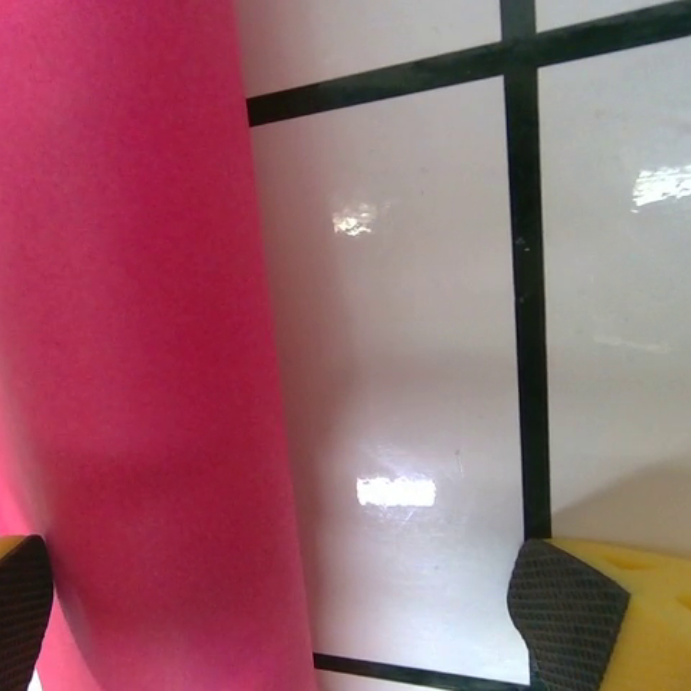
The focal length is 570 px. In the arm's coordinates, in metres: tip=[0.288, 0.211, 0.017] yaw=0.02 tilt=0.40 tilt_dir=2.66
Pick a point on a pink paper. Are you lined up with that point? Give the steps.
Pink paper: pixel (66, 136)
Going straight down, the gripper lands at: (297, 545)
Error right in the image ~ -0.026 m
Error up in the image ~ 0.066 m
Image right, in the arm's axes = (cos(yaw), sin(yaw)) = (cos(0.02), sin(0.02)) = (1.000, 0.020)
Image up, in the arm's axes = (-sin(yaw), cos(yaw)) = (-0.020, 1.000)
Move = error right * image right + error up * image up = -0.026 * (1.000, 0.020) + 0.066 * (-0.020, 1.000) = (-0.027, 0.065) m
New position = tip + move = (0.288, 0.211) + (-0.027, 0.065) = (0.261, 0.276) m
Distance to move = sqrt((-0.027)**2 + 0.065**2) = 0.070 m
Lined up (within 0.02 m)? 0.070 >= 0.02, so no
